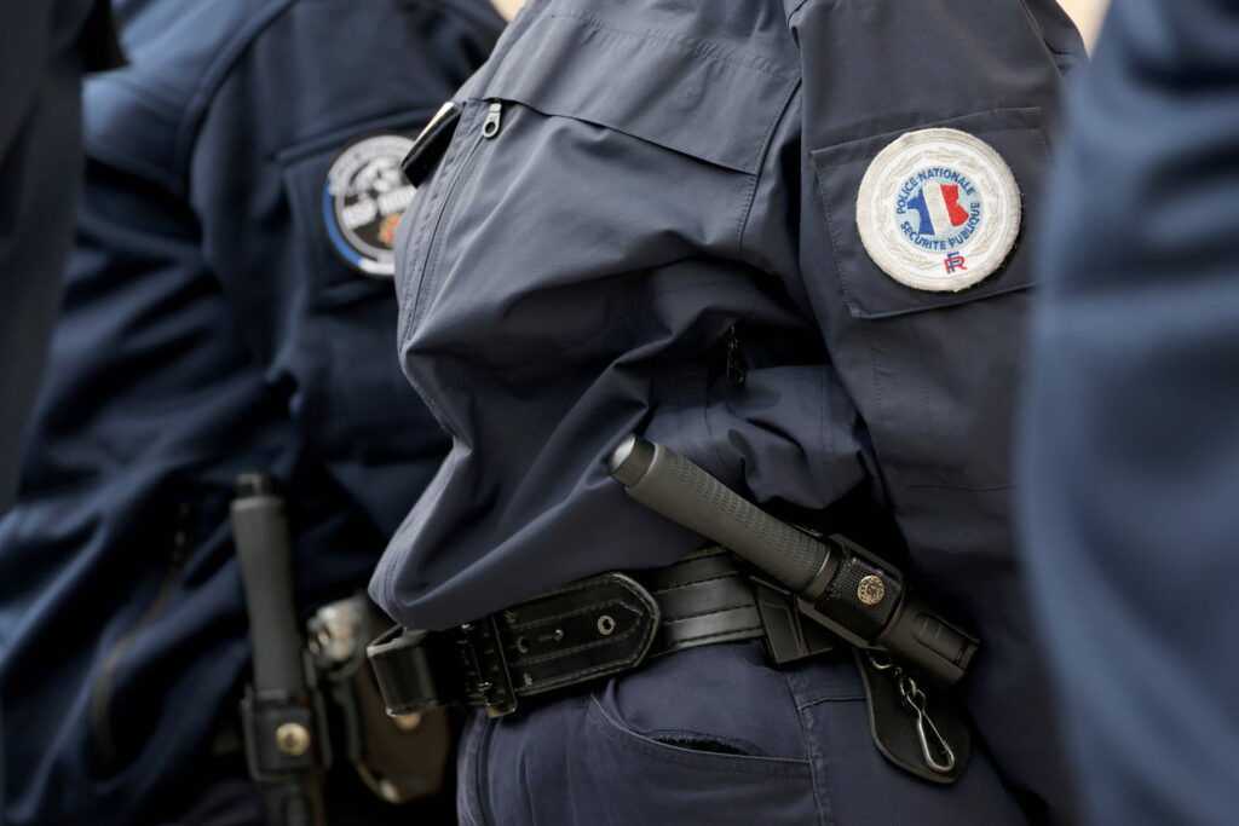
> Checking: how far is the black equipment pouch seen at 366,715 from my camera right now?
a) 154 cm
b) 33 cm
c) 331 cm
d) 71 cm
a)
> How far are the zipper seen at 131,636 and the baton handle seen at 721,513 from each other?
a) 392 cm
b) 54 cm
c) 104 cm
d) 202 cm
b)
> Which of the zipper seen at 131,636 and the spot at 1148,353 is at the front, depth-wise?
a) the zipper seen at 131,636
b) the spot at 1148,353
b)
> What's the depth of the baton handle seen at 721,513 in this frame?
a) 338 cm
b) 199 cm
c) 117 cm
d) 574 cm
c)
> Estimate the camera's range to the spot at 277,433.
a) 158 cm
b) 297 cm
a)
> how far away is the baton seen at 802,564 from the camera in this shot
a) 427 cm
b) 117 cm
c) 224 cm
b)
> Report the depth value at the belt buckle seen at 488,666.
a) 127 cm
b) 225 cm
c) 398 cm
a)
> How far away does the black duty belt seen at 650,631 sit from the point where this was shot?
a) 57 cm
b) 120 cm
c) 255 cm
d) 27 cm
b)
